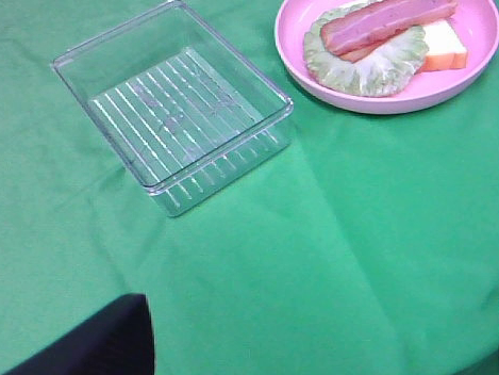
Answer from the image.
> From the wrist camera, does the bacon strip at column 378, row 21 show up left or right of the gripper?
right
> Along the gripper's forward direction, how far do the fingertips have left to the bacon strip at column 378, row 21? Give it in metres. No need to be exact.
0.41 metres
